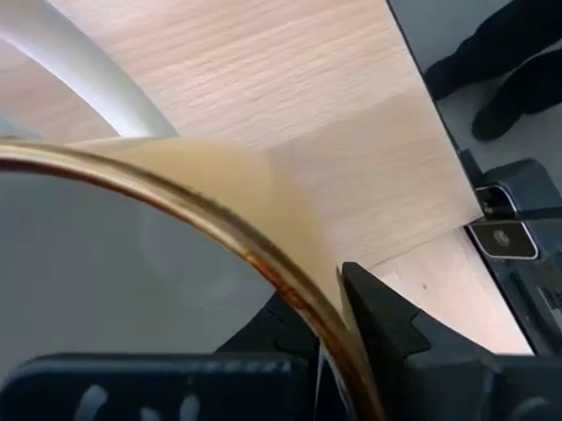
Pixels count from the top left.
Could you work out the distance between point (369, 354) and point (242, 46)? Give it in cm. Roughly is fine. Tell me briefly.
Point (369, 354) and point (242, 46) sit about 17 cm from each other.

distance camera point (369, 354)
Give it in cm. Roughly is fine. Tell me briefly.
In this image, the depth of point (369, 354) is roughly 7 cm.

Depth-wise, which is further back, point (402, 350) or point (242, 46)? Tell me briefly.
Comparing point (242, 46) and point (402, 350), the more distant object is point (242, 46).

